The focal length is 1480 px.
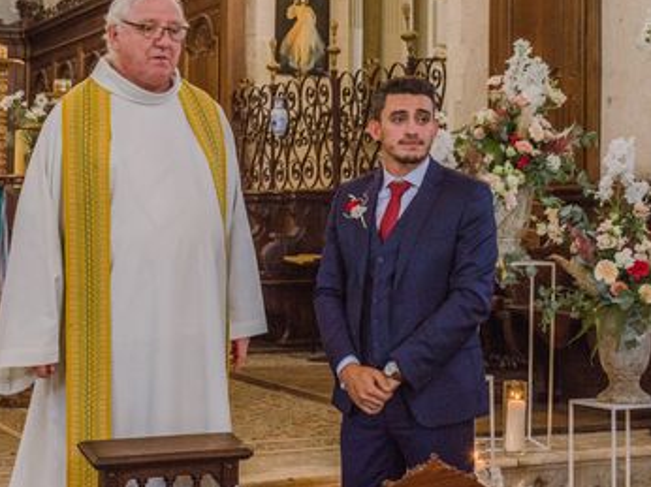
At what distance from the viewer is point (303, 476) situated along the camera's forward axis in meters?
5.36

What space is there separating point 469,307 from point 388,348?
25cm

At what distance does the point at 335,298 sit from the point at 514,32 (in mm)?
3995

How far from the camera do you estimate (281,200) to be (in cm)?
1024

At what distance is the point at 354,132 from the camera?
9755 mm

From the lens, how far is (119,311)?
3.97 m

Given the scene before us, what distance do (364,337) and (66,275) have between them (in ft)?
2.72

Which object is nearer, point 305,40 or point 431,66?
point 431,66

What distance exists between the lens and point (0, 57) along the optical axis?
8957 mm

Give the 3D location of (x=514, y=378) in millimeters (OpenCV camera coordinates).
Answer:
(926, 662, 7267)

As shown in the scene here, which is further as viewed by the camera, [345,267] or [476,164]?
[476,164]

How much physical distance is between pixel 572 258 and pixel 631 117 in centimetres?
130

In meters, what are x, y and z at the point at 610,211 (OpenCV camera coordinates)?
(1.17, -0.13, 6.08)

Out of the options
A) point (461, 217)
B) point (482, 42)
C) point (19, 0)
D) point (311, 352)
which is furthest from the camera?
point (19, 0)

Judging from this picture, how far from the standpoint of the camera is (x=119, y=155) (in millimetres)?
3974

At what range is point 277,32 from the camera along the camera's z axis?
11.4 m

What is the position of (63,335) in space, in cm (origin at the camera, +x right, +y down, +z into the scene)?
(-70, 24, 397)

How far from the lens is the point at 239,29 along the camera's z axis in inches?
447

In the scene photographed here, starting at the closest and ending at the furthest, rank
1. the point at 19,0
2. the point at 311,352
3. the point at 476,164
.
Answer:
the point at 476,164
the point at 311,352
the point at 19,0

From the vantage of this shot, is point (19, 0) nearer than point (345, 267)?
No

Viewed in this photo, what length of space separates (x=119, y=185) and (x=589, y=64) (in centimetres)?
382

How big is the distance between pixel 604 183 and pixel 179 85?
7.87ft

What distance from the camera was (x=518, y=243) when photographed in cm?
610
